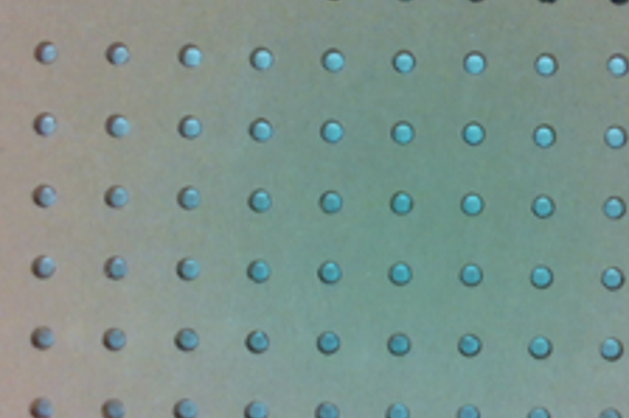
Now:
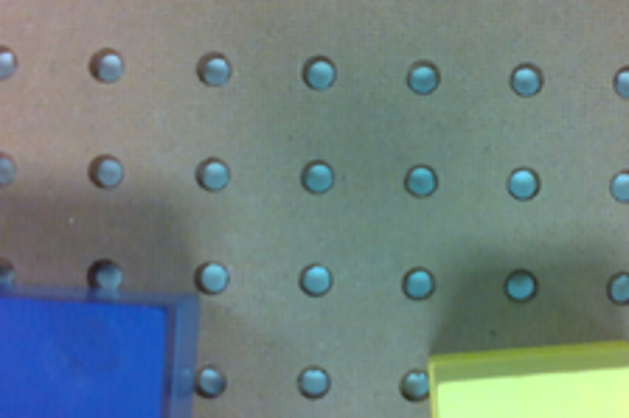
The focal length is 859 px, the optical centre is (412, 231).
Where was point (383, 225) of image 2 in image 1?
out of view
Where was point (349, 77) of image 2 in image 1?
out of view
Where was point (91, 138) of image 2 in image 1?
out of view
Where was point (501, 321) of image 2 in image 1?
out of view
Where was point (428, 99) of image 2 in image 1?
out of view
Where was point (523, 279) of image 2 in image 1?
out of view
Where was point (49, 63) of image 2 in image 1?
out of view
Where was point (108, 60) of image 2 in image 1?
out of view
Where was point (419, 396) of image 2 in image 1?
out of view
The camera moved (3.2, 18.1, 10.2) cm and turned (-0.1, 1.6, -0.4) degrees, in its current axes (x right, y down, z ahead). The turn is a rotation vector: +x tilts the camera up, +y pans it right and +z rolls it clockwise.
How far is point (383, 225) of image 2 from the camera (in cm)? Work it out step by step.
In image 1: out of view, so can't triangulate
Estimated depth ~ 21.1 cm
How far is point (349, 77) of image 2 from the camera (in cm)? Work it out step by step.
In image 1: out of view, so can't triangulate
Estimated depth ~ 21.0 cm
